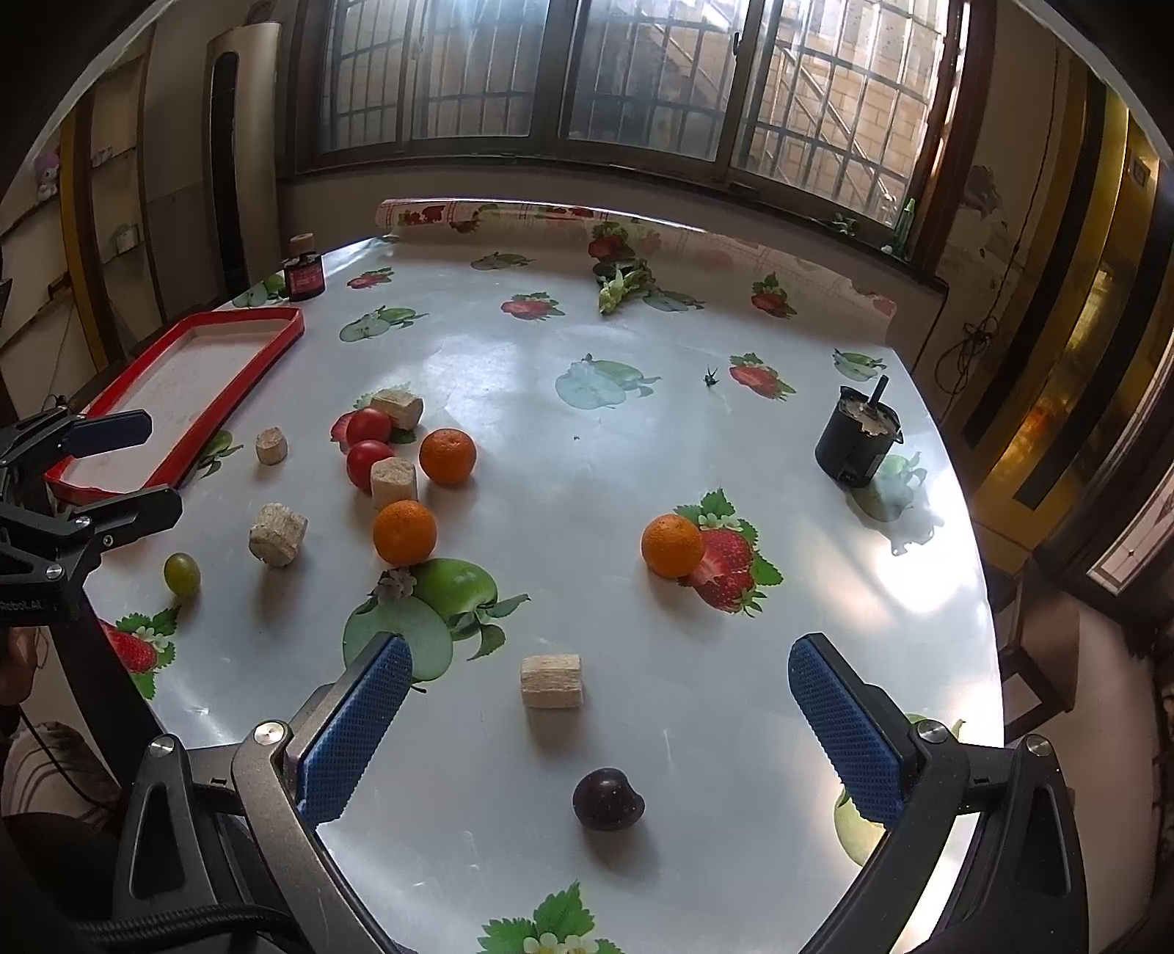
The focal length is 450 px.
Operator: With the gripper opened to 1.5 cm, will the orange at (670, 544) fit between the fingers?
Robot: nope
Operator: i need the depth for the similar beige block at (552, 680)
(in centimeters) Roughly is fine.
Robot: approx. 18 cm
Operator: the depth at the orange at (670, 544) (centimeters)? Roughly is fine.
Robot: approx. 24 cm
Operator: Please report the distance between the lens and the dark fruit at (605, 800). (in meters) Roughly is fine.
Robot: approx. 0.15 m
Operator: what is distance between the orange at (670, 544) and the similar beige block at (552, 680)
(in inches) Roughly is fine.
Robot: approx. 4 in
